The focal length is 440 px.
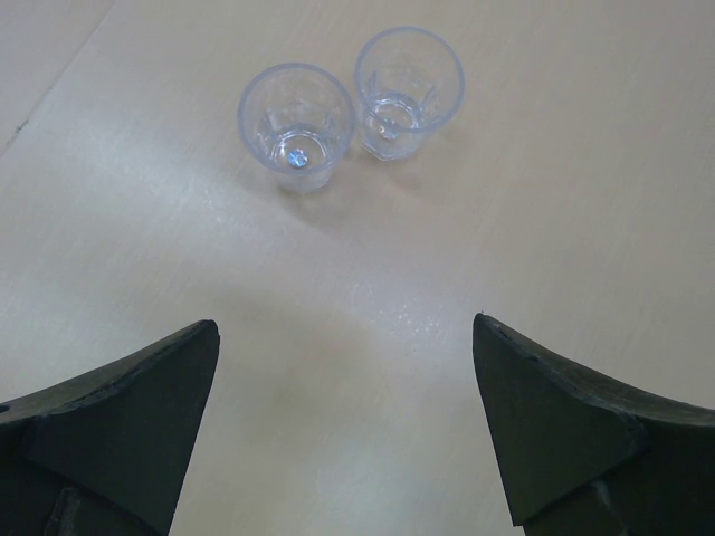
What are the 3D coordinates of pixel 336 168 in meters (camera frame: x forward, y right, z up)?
(0.312, -0.016, 0.073)

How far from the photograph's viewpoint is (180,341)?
0.120 m

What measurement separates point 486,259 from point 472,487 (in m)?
0.158

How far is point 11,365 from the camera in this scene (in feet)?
0.908

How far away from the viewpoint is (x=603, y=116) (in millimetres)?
339

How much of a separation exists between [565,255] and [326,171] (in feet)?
0.606

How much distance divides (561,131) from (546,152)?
22 millimetres

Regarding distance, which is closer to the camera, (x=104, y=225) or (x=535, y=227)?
(x=104, y=225)

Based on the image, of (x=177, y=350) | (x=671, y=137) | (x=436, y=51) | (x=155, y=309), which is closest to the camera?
(x=177, y=350)

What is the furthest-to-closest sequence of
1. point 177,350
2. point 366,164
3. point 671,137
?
point 671,137
point 366,164
point 177,350

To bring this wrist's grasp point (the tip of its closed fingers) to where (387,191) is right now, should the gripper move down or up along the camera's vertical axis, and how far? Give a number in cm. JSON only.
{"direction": "up", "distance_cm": 7.6}

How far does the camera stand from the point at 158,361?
0.345 ft

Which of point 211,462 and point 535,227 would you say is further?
point 535,227

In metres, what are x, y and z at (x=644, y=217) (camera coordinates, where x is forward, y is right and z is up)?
(0.334, 0.217, 0.041)

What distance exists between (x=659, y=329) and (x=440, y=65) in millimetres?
250

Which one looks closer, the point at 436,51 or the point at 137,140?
the point at 436,51

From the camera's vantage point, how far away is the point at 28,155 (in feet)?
0.951

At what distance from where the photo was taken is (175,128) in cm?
30.2

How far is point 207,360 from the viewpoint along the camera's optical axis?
139mm

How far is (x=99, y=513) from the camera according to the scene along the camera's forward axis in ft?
0.269

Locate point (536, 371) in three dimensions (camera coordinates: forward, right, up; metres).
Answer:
(0.096, 0.038, -0.022)

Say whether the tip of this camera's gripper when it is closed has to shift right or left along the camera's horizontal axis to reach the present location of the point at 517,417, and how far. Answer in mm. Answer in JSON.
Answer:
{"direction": "right", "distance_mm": 44}

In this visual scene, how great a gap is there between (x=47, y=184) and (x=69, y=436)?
28.1 cm

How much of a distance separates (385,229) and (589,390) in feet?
0.769

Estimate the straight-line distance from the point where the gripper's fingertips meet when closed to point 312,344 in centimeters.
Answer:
15.4

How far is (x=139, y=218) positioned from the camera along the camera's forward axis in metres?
0.294

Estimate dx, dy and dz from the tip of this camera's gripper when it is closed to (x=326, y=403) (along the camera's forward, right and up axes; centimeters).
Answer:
(14.6, -1.7, -6.9)
